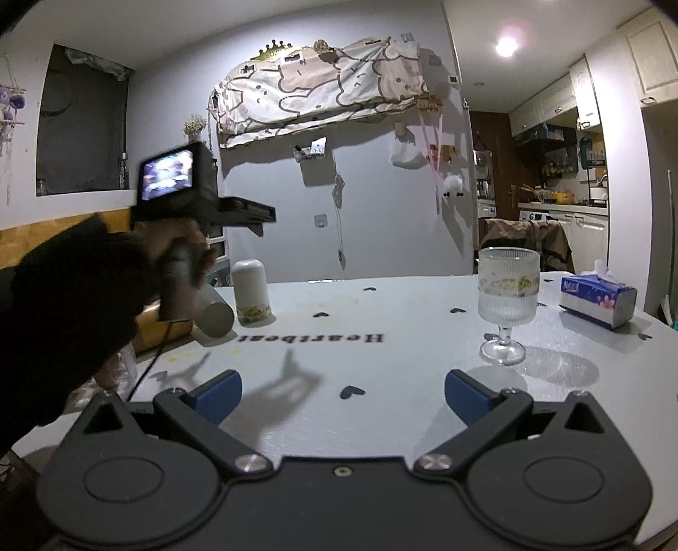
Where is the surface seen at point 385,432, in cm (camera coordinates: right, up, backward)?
(3.2, -11.3, -24.0)

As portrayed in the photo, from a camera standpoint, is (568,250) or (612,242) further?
(612,242)

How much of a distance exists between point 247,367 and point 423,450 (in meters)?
0.24

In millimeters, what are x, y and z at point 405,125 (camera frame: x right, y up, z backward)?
(248, 699, -1159)

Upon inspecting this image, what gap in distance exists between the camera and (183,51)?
115.5 centimetres

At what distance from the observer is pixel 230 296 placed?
706 millimetres

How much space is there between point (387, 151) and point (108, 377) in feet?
4.05

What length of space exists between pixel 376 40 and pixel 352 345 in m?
1.35

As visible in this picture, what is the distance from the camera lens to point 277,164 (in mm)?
1283

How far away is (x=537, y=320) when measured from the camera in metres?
0.42

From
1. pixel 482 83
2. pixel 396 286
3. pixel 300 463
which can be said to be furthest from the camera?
pixel 482 83

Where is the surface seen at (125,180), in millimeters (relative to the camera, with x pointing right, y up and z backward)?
(-1219, 630, -1350)

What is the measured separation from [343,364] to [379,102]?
3.817 feet

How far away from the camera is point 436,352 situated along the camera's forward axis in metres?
0.37

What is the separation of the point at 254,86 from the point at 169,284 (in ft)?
4.45

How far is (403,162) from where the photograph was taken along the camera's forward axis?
121.0 cm

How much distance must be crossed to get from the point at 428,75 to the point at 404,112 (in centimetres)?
22.2

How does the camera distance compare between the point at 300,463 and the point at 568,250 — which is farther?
the point at 568,250

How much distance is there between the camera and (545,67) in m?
1.48

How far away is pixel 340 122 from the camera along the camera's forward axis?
1174mm

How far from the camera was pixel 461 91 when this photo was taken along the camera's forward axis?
108.6cm

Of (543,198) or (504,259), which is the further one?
(543,198)

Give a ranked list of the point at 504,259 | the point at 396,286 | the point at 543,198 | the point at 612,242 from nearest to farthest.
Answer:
the point at 504,259
the point at 396,286
the point at 612,242
the point at 543,198
